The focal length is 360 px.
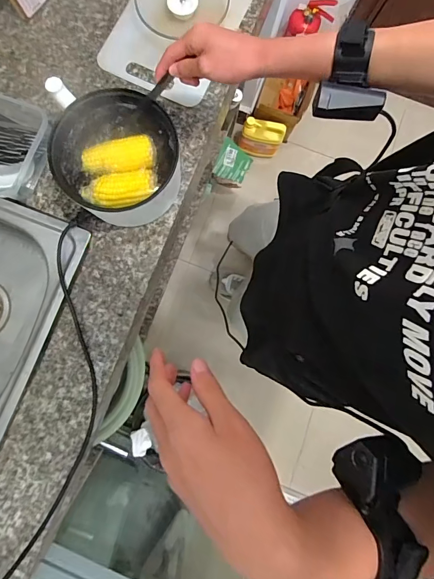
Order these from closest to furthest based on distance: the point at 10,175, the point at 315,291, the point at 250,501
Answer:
the point at 250,501
the point at 315,291
the point at 10,175

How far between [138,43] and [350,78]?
0.408 meters

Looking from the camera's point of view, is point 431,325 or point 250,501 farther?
point 250,501

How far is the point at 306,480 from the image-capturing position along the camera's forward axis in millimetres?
1256

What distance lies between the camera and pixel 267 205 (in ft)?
2.336

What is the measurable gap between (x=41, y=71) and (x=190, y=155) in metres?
0.301

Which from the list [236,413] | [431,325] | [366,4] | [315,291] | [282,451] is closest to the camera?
[431,325]

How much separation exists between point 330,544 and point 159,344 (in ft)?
4.308

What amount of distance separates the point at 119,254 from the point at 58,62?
0.358 m

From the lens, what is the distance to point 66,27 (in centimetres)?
56.1

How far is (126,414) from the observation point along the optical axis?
83.8 centimetres

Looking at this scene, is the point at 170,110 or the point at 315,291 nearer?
the point at 315,291

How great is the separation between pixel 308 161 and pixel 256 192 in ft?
0.753

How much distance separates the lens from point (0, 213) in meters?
0.563

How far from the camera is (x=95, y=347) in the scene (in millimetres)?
575

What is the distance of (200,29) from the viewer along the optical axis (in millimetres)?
358

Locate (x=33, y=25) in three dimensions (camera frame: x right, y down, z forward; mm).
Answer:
(-326, -468, 557)

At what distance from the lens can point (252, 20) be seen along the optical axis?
1.904 ft

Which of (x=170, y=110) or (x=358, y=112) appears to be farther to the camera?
(x=170, y=110)

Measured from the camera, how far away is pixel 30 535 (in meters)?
0.576

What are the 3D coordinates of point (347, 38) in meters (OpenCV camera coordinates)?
(0.445, -0.853, 1.111)

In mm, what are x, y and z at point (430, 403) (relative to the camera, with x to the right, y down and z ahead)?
(130, 66, 246)

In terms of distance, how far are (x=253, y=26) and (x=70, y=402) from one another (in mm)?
697
